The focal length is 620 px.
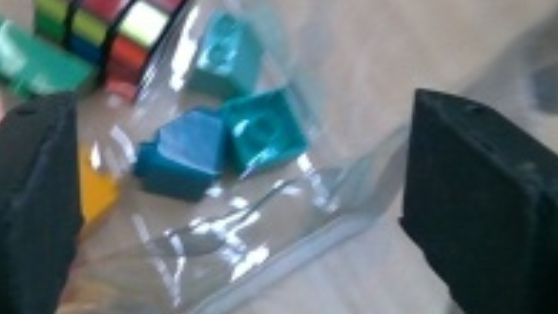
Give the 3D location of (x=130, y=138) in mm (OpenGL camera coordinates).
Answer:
(-69, 8, -284)

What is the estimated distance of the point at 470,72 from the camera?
0.36m

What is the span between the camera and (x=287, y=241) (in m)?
0.29

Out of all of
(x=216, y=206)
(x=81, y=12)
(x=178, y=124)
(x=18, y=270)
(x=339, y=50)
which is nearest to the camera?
(x=18, y=270)

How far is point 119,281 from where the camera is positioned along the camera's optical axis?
0.26m

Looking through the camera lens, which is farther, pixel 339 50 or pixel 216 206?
pixel 339 50

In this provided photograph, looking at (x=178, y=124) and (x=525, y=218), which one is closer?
(x=525, y=218)

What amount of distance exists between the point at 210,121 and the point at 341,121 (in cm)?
8.4

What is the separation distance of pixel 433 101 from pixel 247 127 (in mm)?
188

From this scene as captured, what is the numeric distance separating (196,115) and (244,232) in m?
0.06

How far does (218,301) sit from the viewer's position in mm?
272

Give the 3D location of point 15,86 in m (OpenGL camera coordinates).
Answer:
(-0.111, 0.029, -0.249)

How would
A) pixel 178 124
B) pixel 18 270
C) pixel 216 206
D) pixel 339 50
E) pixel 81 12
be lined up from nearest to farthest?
1. pixel 18 270
2. pixel 81 12
3. pixel 178 124
4. pixel 216 206
5. pixel 339 50

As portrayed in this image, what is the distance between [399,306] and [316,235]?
0.166ft

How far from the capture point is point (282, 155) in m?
0.28

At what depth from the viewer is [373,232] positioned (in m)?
0.31

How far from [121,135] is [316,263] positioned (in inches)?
4.22

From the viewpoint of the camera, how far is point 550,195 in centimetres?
7.4

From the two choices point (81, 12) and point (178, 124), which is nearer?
point (81, 12)

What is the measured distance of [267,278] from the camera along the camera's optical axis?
0.928ft

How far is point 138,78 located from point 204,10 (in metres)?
0.07

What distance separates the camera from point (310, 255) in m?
0.29

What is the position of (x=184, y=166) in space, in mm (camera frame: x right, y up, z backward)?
(-40, -4, -258)
